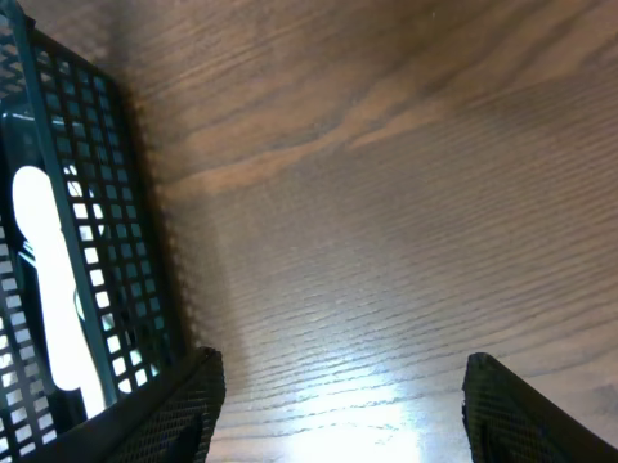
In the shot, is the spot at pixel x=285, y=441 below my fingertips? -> yes
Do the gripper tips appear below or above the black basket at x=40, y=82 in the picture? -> below
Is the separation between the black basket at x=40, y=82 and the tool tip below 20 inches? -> yes
